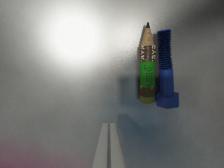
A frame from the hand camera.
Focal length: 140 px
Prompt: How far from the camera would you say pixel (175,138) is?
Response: The camera is 20.1 cm from pixel (175,138).

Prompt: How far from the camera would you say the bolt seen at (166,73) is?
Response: The camera is 16.4 cm from the bolt seen at (166,73).

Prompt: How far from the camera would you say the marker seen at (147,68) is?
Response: The camera is 16.4 cm from the marker seen at (147,68).

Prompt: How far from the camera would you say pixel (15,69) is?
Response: The camera is 17.5 cm from pixel (15,69).

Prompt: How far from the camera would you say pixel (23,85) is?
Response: The camera is 17.9 cm from pixel (23,85).

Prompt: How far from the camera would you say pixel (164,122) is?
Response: The camera is 19.6 cm from pixel (164,122).

